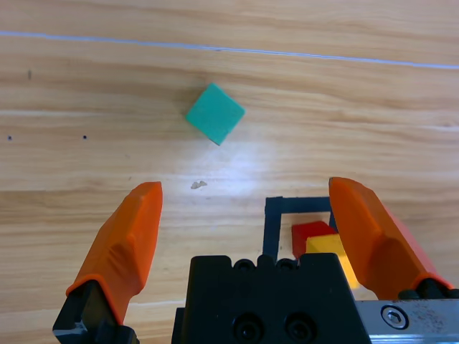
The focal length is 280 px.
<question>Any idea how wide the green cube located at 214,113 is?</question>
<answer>around 4.1 cm</answer>
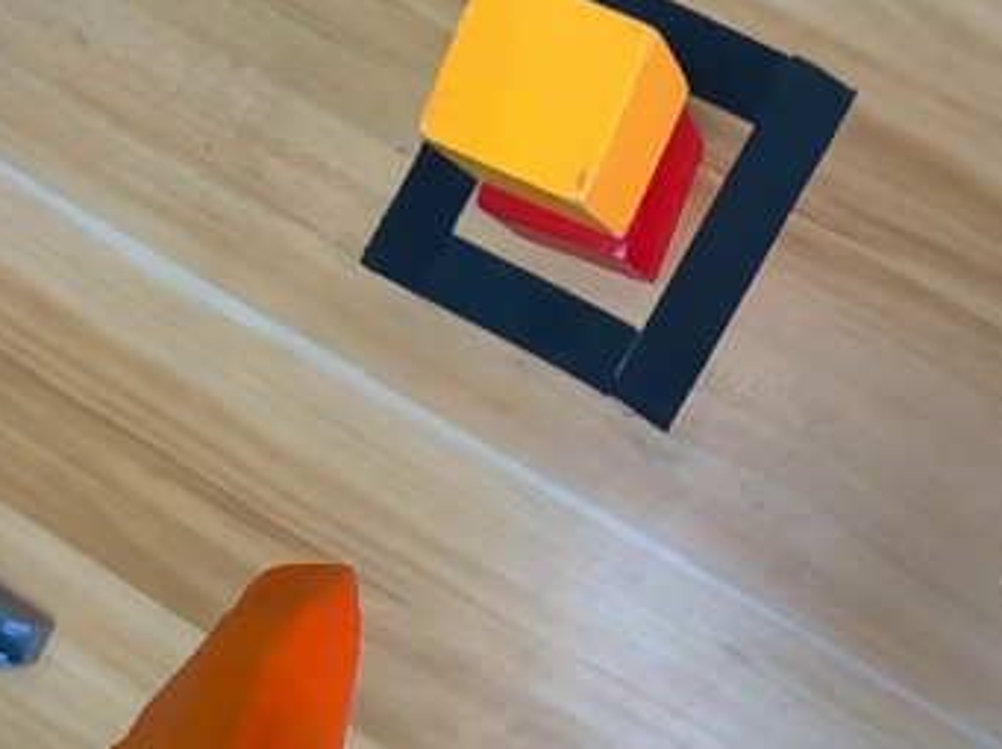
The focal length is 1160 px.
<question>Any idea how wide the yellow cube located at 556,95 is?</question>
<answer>around 5.1 cm</answer>
